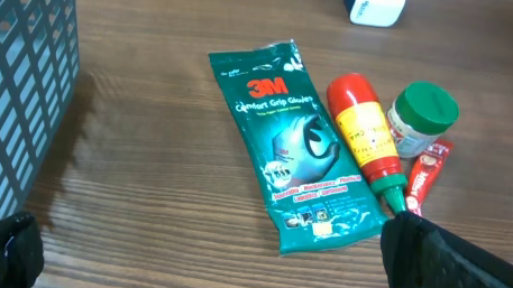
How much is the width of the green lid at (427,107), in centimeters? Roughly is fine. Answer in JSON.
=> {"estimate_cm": 6}
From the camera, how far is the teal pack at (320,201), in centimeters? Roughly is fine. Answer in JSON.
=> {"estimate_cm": 40}
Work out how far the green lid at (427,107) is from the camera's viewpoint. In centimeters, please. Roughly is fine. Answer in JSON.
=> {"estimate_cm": 43}
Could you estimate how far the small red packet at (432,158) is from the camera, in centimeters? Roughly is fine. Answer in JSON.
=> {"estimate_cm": 47}
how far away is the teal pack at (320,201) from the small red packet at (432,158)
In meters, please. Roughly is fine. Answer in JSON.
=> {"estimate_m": 0.18}
